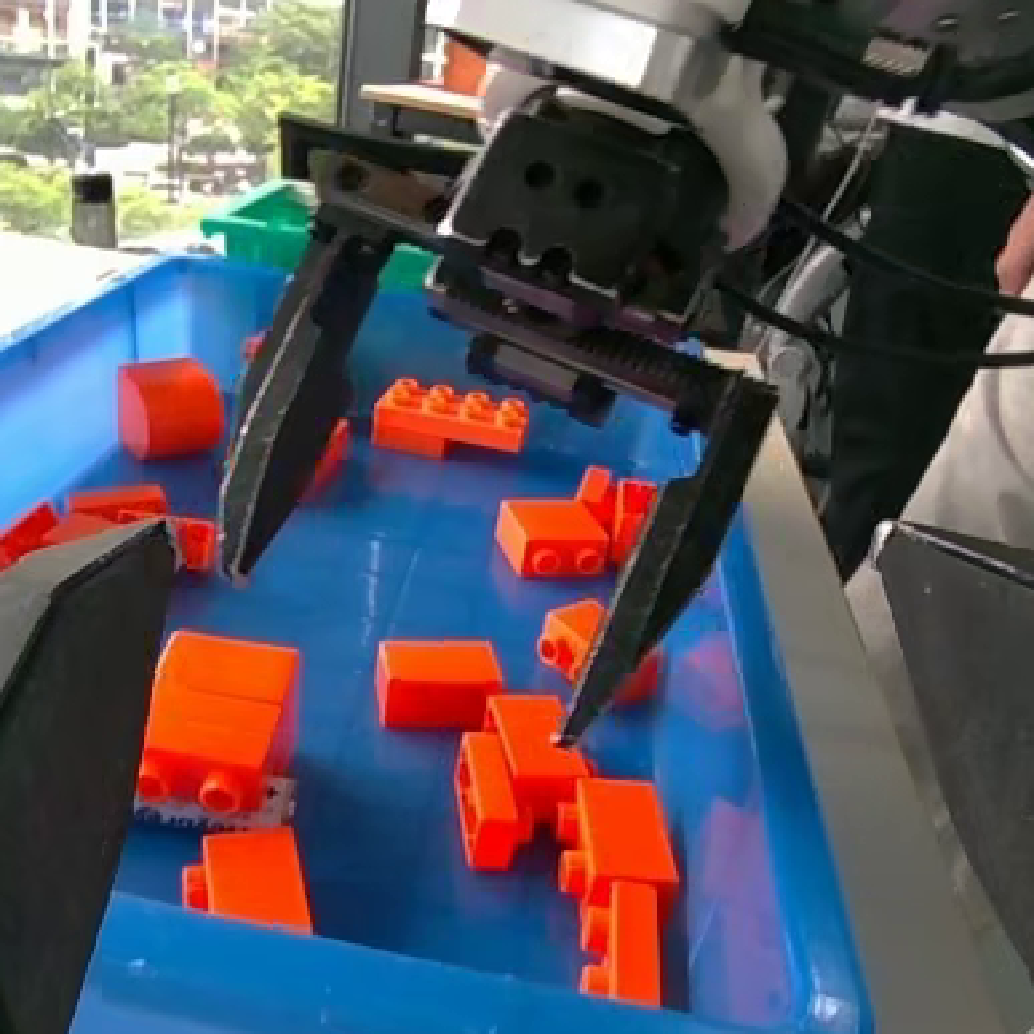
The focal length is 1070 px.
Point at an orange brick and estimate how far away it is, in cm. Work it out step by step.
Pixel: (546, 535)
Opposite edges: (498, 538), (607, 538)
Size in the image = 607 - 498 = 109 px
Actual size ≈ 3.8 cm
Depth = focal length × actual size / size in the image = 1070 × 3.8 / 109 = 37.3 cm
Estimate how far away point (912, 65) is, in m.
0.17
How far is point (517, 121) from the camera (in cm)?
18.2
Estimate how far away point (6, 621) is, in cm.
7.5
